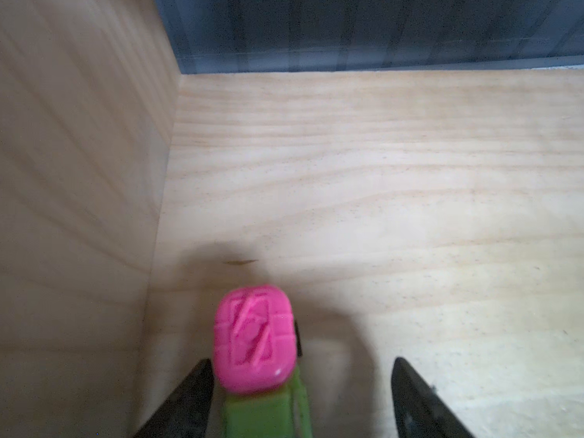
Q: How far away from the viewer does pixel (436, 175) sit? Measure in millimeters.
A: 146 mm
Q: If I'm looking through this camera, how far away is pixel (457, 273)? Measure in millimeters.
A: 122 mm
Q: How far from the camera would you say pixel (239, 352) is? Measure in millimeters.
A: 76 mm
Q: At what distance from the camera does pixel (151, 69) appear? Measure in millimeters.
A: 132 mm
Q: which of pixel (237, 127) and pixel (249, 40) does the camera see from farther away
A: Pixel (249, 40)
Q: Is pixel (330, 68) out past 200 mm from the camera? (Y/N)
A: Y
